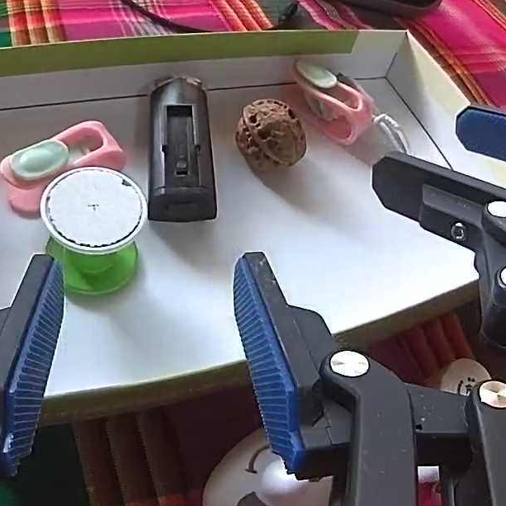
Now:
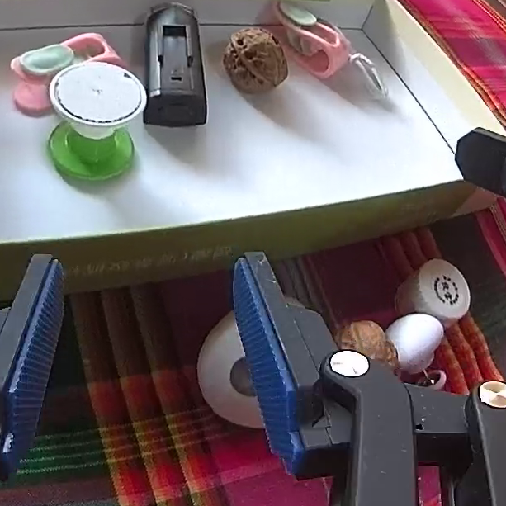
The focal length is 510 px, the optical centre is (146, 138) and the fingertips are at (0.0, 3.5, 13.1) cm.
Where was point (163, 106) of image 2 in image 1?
[169, 205]
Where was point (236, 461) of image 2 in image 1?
out of view
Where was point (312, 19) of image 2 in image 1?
[332, 79]
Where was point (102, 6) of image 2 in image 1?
[102, 80]
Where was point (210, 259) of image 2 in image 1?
[218, 386]
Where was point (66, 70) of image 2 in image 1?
[59, 179]
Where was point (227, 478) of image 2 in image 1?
out of view
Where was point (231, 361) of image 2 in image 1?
[236, 498]
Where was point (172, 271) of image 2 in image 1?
[179, 398]
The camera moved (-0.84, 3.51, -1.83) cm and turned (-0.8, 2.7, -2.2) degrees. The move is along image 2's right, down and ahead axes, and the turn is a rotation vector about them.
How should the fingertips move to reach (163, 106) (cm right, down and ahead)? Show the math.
Same point in image 1: (169, 205)
Lens distortion: small
With the camera's turn undone = (169, 205) rotated by (0.8, -2.7, 2.2) degrees = (142, 198)
Parallax in y = 198 - 106 = 92 px
Pixels from centre = 198 - 138 = 60 px
Depth = (focal length · move down - pixels from centre · move ahead) / parallax = (510 · 3.51 - 60 · (-1.83)) / 92 = (1790.1 - (-109.8)) / 92 = 1899.9 / 92 = 20.7 cm
Right of the camera = (x - centre x) · depth / focal length = (163 - 146) · 20.7 / 510 = 0.7 cm
Down from the camera = (y - centre y) · depth / focal length = (106 - 138) · 20.7 / 510 = -1.3 cm
From the fingertips = (right, down, depth) - fingertips = (0.7, -1.3, 20.7) - (0.0, 3.5, 13.1) = (0.7, -4.8, 7.6) cm
Would the fingertips close on that exact spot? no
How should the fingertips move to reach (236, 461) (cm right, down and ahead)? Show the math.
Same point in image 1: out of view, so can't triangulate
Depth ≈ 13.0 cm
Right of the camera ≈ 2.7 cm
Down from the camera ≈ 9.8 cm
From the fingertips = (right, down, depth) - fingertips = (2.7, 9.8, 13.0) - (0.0, 3.5, 13.1) = (2.7, 6.3, -0.1) cm
Would the fingertips close on that exact spot? no
